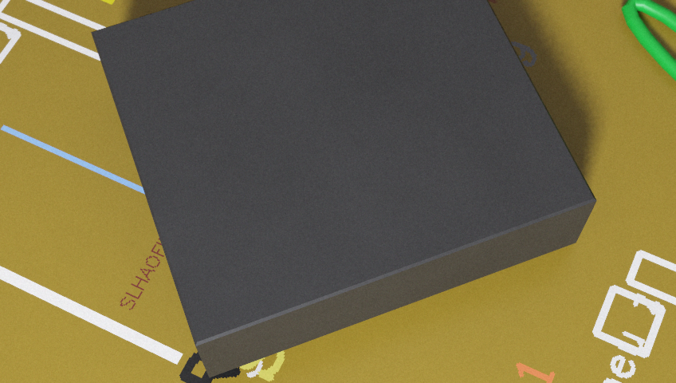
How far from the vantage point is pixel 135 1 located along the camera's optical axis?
0.392 meters

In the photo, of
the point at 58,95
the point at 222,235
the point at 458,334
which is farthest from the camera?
the point at 58,95

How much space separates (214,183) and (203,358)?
5.3 centimetres

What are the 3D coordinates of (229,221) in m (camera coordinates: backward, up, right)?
(-0.314, -0.009, -0.033)

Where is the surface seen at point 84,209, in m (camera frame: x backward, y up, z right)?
(-0.354, -0.006, -0.086)

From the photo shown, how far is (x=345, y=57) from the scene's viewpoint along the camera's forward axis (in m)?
0.339

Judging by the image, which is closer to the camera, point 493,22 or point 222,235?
point 222,235

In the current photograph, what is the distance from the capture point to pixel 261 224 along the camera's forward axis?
12.34 inches

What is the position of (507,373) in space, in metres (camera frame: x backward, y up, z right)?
(-0.328, -0.057, 0.053)

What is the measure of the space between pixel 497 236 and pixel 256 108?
0.086 meters

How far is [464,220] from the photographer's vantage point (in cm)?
31.3

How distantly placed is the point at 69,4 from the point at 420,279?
0.174 metres

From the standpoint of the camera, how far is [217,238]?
1.023 feet

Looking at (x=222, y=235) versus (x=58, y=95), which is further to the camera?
(x=58, y=95)

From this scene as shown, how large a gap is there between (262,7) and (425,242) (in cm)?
10.0

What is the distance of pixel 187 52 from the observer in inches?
13.41

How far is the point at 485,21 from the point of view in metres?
0.345

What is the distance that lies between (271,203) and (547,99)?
0.115 m

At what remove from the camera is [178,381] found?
0.328 m

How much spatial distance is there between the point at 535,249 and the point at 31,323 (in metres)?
0.164

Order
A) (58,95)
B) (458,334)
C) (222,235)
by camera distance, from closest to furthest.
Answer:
(222,235), (458,334), (58,95)

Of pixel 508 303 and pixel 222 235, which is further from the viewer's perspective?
pixel 508 303

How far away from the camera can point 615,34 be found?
38.3 centimetres
